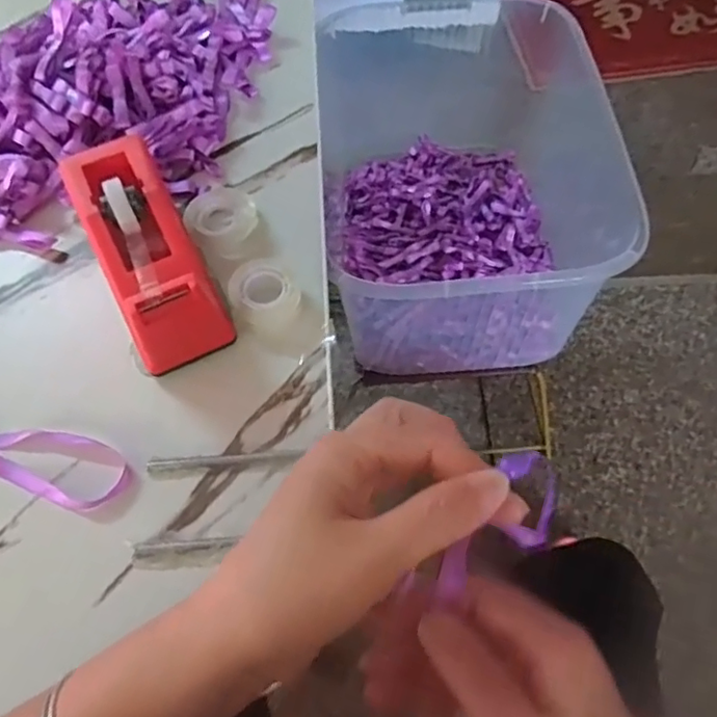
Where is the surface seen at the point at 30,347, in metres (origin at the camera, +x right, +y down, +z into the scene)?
(-0.223, -0.008, 0.419)

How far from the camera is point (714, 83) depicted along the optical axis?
66.08 inches

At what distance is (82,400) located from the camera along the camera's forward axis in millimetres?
400

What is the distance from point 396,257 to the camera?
0.88 m

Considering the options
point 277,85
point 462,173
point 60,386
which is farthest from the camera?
point 462,173

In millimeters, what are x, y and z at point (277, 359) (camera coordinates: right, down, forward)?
(-54, 0, 412)

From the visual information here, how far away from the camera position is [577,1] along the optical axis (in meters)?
1.89

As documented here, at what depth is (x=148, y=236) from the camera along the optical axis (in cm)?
40.0

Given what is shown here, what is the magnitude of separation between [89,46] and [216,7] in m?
0.14

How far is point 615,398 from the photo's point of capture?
47.02 inches

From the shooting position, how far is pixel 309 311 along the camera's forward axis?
0.43 metres

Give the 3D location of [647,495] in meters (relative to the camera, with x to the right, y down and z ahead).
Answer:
(0.524, 0.247, 1.105)

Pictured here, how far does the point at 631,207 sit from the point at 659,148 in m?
1.08

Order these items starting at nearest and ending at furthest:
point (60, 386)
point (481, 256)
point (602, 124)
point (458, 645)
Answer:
1. point (458, 645)
2. point (60, 386)
3. point (602, 124)
4. point (481, 256)

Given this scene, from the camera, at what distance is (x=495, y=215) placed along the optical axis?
3.030ft

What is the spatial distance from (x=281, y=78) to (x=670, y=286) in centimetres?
110.1

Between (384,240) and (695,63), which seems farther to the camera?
(695,63)

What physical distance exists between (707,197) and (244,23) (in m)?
1.32

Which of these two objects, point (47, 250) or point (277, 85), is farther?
point (277, 85)

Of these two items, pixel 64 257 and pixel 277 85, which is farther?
pixel 277 85

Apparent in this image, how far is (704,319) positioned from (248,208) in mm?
1176

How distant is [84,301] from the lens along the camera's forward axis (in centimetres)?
43.6

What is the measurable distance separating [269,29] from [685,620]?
42.21 inches
